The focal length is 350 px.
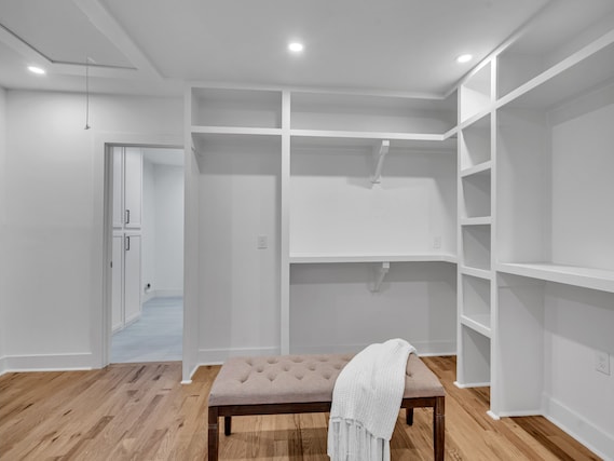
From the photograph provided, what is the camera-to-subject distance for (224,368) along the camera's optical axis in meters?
1.88

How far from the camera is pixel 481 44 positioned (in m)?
2.17

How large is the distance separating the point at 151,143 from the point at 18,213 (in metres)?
1.24

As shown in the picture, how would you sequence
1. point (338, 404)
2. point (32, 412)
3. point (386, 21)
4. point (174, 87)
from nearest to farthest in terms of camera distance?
1. point (338, 404)
2. point (386, 21)
3. point (32, 412)
4. point (174, 87)

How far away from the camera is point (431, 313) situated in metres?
3.33

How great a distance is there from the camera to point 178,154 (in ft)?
19.2

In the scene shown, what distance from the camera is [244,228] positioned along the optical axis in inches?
126

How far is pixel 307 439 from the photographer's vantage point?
78.8 inches

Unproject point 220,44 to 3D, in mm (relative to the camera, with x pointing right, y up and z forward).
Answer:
(-544, 1174, 2263)

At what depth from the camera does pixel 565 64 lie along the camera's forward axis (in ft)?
5.44

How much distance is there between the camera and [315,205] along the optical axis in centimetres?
323

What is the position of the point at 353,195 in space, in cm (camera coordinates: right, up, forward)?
(43, 32, 326)

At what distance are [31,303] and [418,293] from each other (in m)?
3.41

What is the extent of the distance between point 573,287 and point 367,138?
1.76 metres

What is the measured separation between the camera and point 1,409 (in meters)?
2.43

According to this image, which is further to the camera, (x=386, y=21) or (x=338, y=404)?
(x=386, y=21)

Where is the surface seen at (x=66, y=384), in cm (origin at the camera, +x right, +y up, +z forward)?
(-186, -120, 282)

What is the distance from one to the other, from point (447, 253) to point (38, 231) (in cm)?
363

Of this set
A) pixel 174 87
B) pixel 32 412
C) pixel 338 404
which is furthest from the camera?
pixel 174 87

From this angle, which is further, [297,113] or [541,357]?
[297,113]

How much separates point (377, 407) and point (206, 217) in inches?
85.3

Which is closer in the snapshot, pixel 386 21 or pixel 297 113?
pixel 386 21

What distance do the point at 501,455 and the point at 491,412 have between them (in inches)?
17.0
